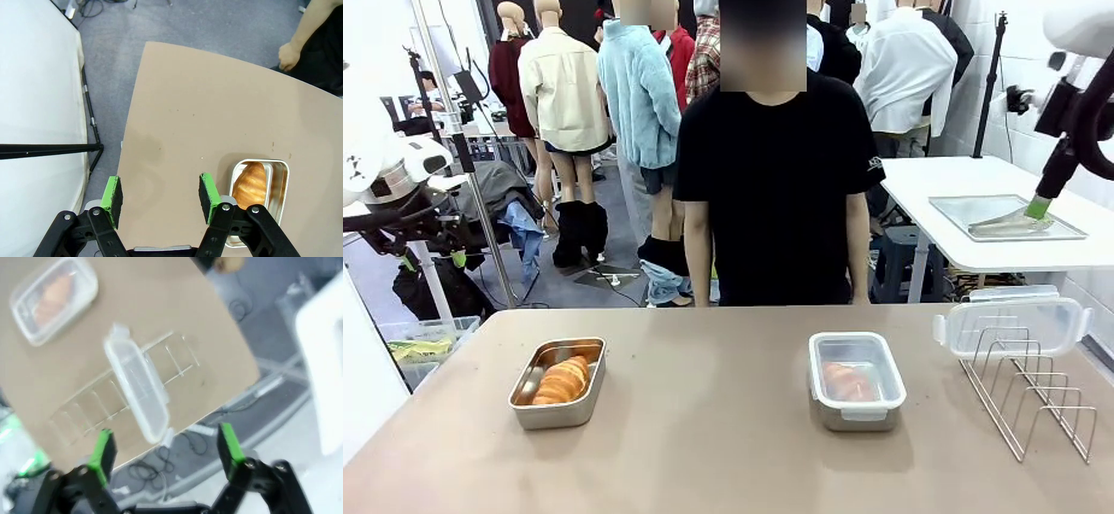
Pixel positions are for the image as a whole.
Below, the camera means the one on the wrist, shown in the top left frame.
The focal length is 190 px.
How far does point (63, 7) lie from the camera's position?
5.335ft

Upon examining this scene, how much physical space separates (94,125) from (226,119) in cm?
135.0

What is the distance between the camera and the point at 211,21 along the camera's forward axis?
5.296 feet

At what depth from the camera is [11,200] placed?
66.4 centimetres

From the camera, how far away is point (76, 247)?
0.090 meters

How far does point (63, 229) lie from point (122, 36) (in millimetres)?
1841

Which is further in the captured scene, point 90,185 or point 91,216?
point 90,185

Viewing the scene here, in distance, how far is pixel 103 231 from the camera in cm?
8.2

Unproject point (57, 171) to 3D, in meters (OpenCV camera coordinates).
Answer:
(-0.702, 0.248, 1.087)

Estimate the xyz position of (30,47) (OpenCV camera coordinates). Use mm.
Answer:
(-790, -495, 852)

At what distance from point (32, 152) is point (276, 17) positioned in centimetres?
234.3

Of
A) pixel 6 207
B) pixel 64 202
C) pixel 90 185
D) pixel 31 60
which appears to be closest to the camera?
pixel 6 207

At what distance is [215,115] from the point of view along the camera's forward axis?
399mm

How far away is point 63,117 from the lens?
4.081ft

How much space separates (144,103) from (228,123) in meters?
0.183

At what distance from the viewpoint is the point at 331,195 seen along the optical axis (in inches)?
15.03

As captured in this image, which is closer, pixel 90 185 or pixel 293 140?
pixel 293 140
